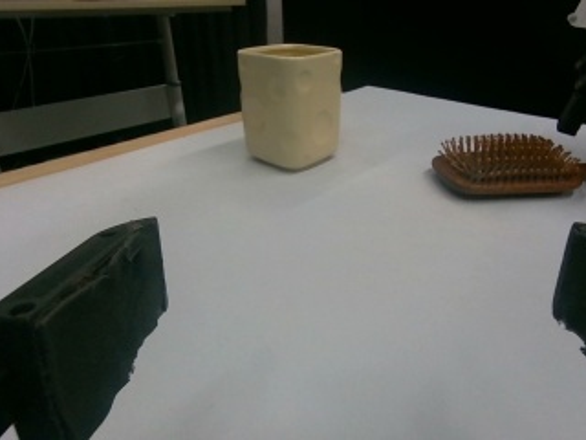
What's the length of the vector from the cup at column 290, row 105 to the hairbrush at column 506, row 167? 0.204 metres
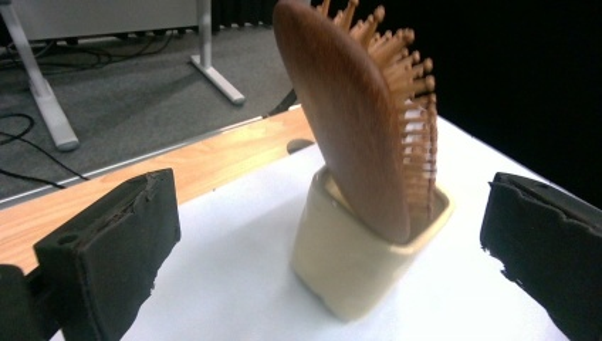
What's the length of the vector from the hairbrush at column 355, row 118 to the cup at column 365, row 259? 0.110 metres
